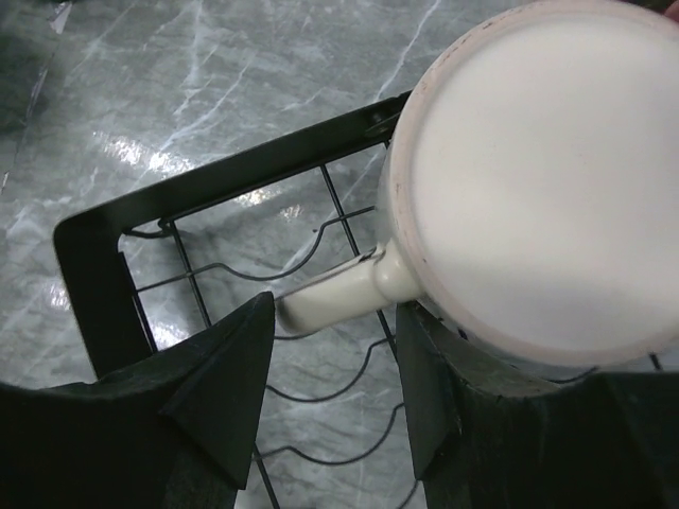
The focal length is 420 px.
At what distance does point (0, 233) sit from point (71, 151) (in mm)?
68

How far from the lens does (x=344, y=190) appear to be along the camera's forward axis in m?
0.249

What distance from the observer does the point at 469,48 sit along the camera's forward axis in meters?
0.114

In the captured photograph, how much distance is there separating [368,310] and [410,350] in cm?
2.1

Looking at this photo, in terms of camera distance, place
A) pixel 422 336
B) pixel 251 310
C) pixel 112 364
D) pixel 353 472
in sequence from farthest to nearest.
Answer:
1. pixel 353 472
2. pixel 112 364
3. pixel 251 310
4. pixel 422 336

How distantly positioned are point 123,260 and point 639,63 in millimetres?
236

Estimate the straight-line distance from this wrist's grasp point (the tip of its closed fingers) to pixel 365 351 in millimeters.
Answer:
106

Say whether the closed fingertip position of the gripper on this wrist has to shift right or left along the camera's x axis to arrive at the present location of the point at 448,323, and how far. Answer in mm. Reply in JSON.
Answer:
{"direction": "right", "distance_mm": 34}

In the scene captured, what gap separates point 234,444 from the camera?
0.327ft

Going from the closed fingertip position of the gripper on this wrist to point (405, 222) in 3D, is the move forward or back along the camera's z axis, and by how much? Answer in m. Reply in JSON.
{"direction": "back", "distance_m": 0.035}

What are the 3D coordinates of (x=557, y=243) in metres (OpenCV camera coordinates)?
(0.056, -0.002, 0.110)

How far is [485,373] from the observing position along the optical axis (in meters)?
0.079

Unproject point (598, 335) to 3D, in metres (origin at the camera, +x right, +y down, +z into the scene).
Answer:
(0.067, 0.022, 0.110)

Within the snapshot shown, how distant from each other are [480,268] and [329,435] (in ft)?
0.575

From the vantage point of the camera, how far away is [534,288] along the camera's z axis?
110 mm

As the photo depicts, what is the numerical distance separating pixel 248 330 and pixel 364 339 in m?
0.141

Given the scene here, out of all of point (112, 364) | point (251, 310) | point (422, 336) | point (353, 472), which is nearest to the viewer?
point (422, 336)

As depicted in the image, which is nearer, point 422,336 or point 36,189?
point 422,336

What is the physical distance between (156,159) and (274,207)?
80 mm

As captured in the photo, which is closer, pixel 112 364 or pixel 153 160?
pixel 112 364

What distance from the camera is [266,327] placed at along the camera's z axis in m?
0.137

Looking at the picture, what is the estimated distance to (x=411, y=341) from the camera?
0.114 metres

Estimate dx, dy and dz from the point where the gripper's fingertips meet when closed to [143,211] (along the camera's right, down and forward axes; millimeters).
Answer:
(-93, -38, 51)

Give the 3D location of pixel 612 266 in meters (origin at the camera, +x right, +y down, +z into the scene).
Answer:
(0.070, 0.004, 0.109)

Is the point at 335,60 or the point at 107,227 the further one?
the point at 335,60

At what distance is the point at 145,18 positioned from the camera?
258mm

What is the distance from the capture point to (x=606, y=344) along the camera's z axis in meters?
0.110
